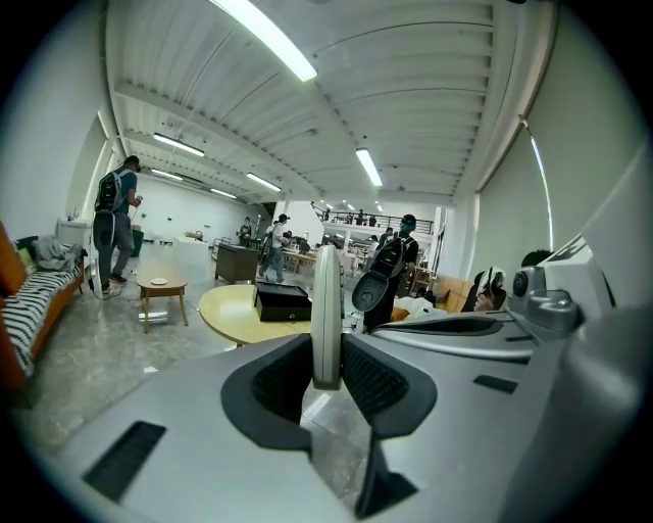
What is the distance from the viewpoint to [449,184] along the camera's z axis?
2.859 meters

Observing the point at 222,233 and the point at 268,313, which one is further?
the point at 222,233

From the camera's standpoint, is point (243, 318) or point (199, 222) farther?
point (199, 222)

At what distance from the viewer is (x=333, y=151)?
273.5cm

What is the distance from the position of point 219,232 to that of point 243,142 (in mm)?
3455

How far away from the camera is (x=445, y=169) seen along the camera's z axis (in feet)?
7.843

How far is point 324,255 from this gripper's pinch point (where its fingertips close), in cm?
5.9

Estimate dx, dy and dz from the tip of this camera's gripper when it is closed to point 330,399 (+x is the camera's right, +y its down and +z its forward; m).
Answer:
(0.035, 1.204, 1.008)

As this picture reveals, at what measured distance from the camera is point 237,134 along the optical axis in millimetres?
2289

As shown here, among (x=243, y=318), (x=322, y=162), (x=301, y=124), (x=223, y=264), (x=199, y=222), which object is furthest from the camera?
(x=199, y=222)

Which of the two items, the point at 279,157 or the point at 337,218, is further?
the point at 337,218

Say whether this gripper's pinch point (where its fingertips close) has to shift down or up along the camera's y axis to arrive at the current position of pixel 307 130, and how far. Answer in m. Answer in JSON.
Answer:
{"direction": "up", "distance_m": 2.296}

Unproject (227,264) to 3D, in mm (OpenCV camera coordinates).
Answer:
(-1815, 63, 2581)

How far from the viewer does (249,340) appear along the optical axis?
1.450ft

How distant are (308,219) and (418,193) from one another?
12.385ft

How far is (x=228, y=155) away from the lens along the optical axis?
121.67 inches

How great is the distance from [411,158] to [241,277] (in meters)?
3.935

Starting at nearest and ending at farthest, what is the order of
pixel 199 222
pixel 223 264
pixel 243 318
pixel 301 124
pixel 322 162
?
pixel 243 318, pixel 301 124, pixel 223 264, pixel 322 162, pixel 199 222

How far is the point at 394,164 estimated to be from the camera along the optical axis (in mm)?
2815

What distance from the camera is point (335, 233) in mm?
5893

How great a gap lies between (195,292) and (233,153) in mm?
3259

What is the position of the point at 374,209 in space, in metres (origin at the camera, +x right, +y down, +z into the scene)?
(1.831, -1.876, 5.412)

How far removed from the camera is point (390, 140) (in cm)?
212.7

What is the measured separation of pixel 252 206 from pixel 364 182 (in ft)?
12.930

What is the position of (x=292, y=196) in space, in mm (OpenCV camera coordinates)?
(-1161, -2257, 5156)

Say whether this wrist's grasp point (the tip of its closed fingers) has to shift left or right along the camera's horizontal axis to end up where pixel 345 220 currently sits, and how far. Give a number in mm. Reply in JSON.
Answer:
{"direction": "right", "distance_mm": 744}

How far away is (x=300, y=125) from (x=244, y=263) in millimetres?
2580
